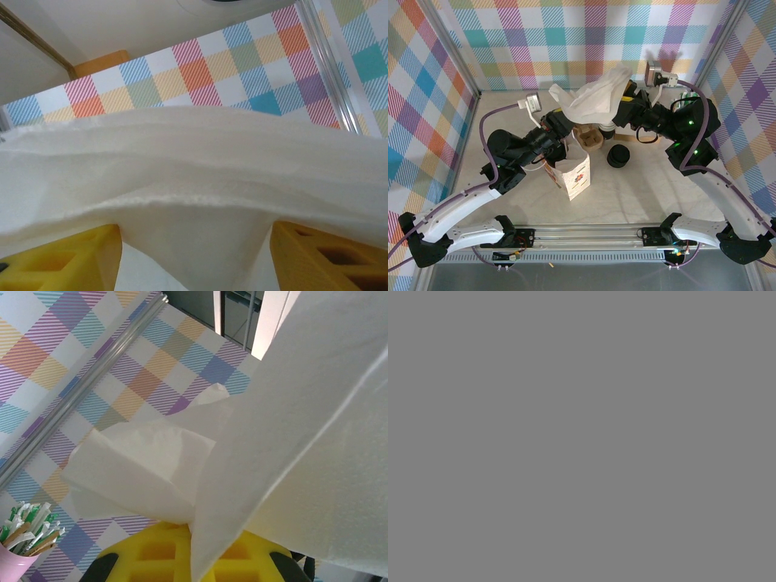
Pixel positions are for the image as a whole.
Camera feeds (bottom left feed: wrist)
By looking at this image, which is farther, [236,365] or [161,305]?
[161,305]

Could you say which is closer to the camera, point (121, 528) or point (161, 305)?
point (121, 528)

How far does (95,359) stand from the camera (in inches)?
31.59

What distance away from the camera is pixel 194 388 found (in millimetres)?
784

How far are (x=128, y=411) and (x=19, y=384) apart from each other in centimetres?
30.7

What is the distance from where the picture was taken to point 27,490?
78.2 cm

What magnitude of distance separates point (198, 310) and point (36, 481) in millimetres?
3281

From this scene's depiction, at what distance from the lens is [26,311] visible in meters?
0.545

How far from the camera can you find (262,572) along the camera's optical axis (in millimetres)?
56

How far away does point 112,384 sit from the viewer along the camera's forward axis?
32.31 inches

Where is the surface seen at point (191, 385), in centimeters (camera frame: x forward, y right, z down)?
(78.7, 0.4, -17.0)

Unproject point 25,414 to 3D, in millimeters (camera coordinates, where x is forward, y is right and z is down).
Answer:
(721, -504, -70)

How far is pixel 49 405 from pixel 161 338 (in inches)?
17.23

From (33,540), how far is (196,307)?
3.523 metres

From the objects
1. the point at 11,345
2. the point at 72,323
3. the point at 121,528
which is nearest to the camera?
the point at 11,345

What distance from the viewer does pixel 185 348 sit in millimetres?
814

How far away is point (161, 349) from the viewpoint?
32.45 inches
